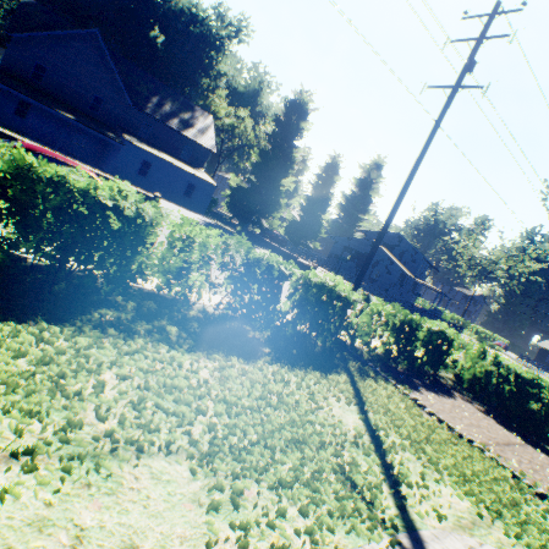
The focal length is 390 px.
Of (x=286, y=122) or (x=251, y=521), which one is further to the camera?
(x=286, y=122)

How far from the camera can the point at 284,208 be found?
129 ft

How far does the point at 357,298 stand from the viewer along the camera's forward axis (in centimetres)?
1108

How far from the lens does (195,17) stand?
52439 mm

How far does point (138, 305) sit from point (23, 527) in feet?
15.8

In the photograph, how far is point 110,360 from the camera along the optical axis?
498 cm

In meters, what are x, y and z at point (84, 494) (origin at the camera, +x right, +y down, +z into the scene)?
(-1.42, 1.64, 3.09)

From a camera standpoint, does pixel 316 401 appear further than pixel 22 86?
No

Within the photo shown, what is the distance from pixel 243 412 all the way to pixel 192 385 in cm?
77

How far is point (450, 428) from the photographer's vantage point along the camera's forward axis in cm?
914

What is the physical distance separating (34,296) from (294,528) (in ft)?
15.0

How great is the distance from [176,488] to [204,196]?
3934cm

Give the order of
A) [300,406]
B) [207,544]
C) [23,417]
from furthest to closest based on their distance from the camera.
[300,406], [23,417], [207,544]

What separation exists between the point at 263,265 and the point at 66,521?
6079mm

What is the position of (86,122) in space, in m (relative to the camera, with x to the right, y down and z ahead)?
(-16.25, -13.16, 33.32)

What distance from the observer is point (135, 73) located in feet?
134

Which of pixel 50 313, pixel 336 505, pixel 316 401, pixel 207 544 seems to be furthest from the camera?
pixel 316 401

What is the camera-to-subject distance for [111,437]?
3.75 metres

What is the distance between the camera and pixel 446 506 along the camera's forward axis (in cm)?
560

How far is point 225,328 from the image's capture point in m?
8.37

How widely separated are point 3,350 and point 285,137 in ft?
121

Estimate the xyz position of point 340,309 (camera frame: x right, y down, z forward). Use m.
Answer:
(1.86, 0.97, 11.04)
